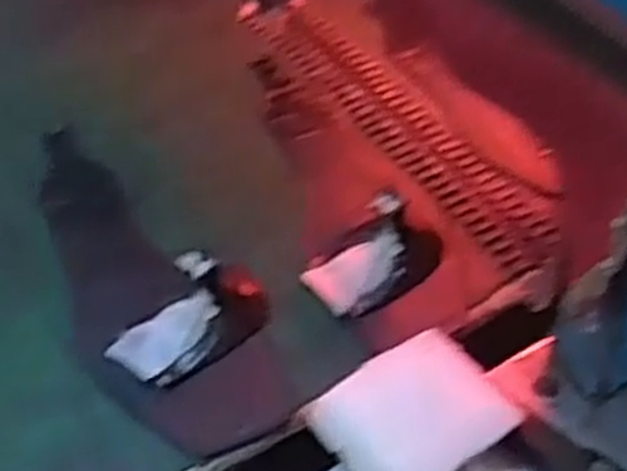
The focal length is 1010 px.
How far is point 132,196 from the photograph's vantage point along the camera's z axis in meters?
0.572

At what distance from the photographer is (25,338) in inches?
20.16

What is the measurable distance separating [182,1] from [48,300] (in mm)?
259

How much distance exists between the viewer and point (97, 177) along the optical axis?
1.911 ft

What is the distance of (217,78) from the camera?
0.637 m

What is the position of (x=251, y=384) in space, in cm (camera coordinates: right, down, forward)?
(-3.0, 7.3, 49.3)

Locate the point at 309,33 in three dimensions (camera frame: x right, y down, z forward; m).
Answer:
(-0.003, -0.137, 0.682)

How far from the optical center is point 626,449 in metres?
0.493

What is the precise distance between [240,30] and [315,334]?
0.810 ft

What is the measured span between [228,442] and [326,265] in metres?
0.109

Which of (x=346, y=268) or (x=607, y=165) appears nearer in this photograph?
(x=607, y=165)

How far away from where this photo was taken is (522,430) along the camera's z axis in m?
0.440

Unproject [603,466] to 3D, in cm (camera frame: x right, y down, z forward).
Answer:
(12.4, 9.9, 43.2)

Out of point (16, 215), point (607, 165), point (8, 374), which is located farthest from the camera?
point (16, 215)

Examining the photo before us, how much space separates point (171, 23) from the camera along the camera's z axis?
67.4 centimetres

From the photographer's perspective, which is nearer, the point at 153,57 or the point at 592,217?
the point at 592,217

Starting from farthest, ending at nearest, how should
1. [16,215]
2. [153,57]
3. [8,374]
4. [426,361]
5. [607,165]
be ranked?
[153,57]
[16,215]
[8,374]
[426,361]
[607,165]

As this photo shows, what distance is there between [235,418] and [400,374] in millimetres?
92

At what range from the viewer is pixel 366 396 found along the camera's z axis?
43.5 centimetres

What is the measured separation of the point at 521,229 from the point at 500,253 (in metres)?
0.020

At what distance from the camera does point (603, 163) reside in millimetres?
373

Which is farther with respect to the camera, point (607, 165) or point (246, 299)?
point (246, 299)

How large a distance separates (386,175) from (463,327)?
0.116m
